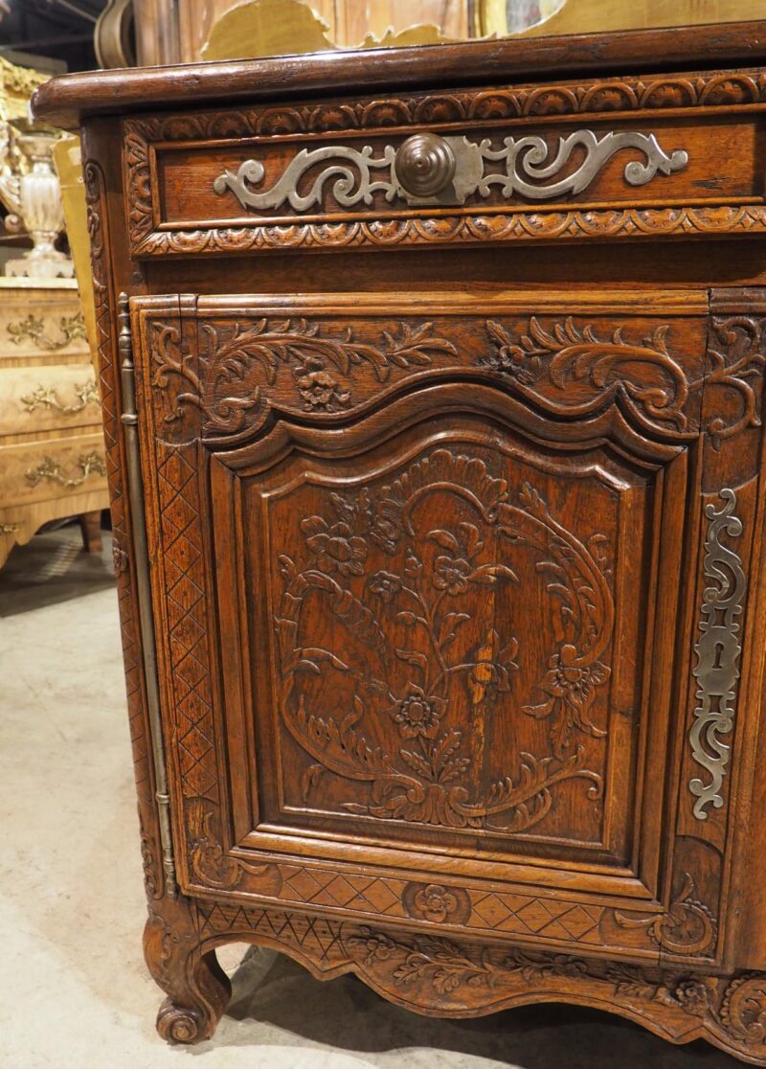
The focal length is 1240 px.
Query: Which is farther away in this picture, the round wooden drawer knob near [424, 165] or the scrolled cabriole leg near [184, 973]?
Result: the scrolled cabriole leg
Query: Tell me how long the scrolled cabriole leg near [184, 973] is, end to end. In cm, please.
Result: 16.0 cm
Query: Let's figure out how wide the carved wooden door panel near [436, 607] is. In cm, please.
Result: 56.9 cm
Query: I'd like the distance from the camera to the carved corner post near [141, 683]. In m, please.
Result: 1.280 m
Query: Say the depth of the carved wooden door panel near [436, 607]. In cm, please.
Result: 118.8 cm
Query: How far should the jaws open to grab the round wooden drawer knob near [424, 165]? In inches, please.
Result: 2.1 in
